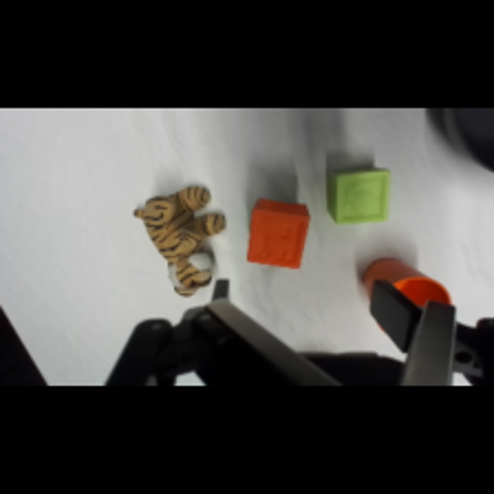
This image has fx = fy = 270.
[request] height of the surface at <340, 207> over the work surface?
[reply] about 1.9 inches
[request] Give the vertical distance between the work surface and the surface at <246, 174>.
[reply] about 0.0 inches
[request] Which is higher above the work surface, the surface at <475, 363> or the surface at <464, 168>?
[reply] the surface at <475, 363>
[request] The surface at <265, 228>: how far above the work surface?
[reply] about 2.4 inches
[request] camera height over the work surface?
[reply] about 13.8 inches
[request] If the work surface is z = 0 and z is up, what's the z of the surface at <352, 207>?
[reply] about 1.9 inches
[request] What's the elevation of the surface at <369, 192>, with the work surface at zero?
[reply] about 1.9 inches
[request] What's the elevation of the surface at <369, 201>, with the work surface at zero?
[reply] about 1.9 inches
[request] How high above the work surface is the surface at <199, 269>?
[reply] about 2.0 inches
